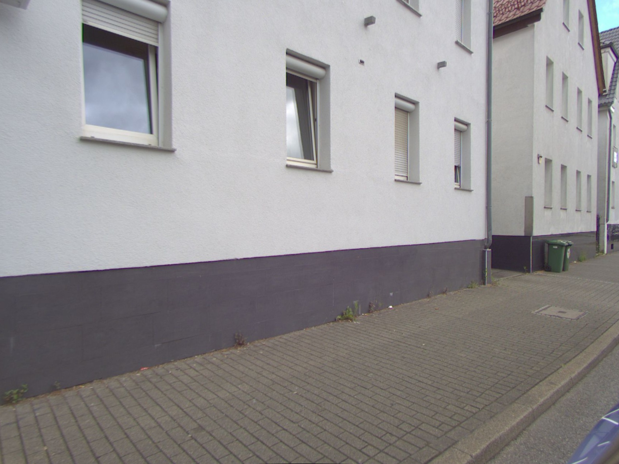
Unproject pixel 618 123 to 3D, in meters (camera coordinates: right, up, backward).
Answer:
(16.62, 5.62, -20.82)

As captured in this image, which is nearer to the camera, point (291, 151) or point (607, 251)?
point (291, 151)

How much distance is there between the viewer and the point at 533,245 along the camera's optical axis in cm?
1119

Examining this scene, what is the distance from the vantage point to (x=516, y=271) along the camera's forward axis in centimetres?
1116

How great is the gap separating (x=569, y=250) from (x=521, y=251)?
12.8 feet

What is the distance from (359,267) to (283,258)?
60.1 inches

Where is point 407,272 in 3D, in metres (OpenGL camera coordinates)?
(1.71, -0.67, -6.75)

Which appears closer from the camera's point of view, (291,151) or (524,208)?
(291,151)

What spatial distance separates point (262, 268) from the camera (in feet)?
14.9

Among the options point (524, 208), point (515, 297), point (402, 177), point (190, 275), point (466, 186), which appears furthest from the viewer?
point (524, 208)

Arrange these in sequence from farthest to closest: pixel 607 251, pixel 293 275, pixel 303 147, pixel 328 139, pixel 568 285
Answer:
pixel 607 251, pixel 568 285, pixel 303 147, pixel 328 139, pixel 293 275

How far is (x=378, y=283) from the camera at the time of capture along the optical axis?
20.2 ft

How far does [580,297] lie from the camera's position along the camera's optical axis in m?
7.65

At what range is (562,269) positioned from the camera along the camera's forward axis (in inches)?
454

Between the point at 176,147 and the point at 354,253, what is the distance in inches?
118

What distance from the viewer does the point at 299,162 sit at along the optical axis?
5.28 metres

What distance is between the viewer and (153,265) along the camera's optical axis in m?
3.68

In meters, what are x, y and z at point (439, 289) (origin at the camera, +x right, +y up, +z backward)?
(2.54, -1.09, -7.53)

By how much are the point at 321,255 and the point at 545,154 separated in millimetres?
9994

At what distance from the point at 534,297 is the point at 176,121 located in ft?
23.0

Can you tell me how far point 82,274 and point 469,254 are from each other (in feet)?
24.9

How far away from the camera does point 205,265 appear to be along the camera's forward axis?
4037 millimetres

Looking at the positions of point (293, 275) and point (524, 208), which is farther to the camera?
point (524, 208)
